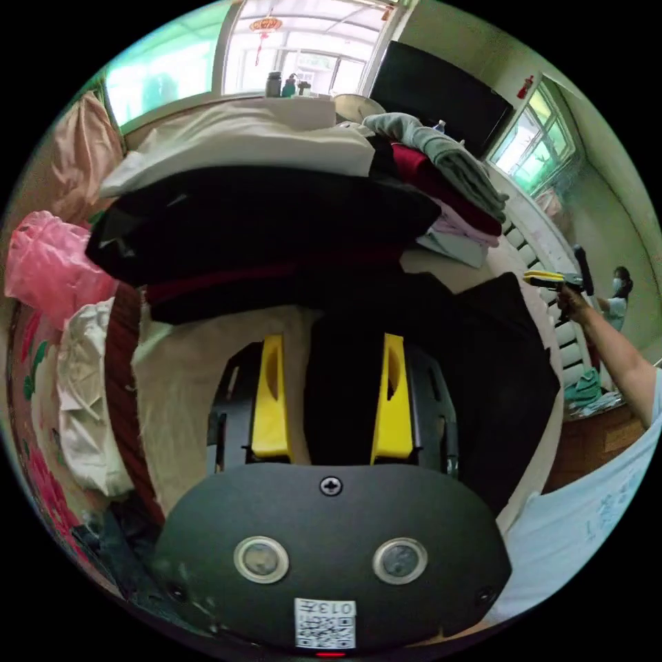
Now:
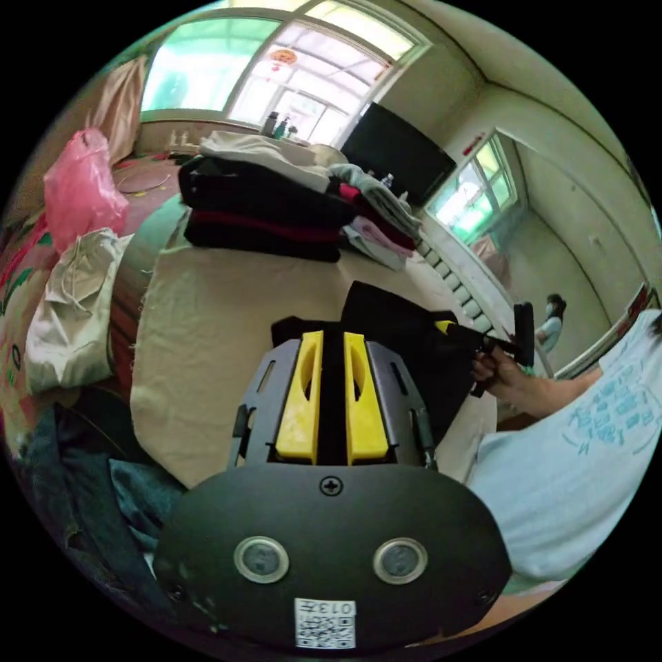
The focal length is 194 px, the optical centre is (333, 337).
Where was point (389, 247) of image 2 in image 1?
[469, 237]
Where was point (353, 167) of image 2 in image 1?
[402, 117]
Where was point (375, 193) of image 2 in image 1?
[453, 160]
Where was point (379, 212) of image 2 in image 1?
[459, 189]
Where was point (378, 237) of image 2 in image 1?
[454, 224]
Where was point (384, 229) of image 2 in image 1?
[464, 213]
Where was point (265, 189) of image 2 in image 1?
[241, 208]
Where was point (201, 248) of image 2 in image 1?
[186, 325]
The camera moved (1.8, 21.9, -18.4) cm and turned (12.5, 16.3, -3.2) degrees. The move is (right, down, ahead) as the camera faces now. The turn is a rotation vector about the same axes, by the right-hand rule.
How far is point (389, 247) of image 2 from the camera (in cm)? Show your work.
Same point in image 1: (469, 237)
Lens distortion: too large to triangulate
Depth by eye ≈ 74.2 cm
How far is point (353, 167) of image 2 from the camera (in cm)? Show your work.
Same point in image 1: (402, 117)
Lens distortion: too large to triangulate
Depth by eye ≈ 56.0 cm
